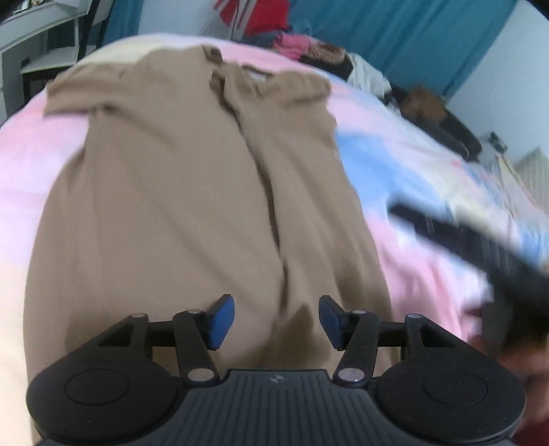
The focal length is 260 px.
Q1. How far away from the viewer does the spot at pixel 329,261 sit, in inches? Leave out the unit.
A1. 9.1

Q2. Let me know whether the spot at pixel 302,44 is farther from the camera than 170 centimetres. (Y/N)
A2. N

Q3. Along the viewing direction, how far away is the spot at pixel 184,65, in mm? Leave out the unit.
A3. 328

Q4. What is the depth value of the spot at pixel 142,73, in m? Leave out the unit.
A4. 0.282

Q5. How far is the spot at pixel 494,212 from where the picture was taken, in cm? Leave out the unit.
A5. 65.9

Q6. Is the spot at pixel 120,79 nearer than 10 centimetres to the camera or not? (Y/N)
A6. N

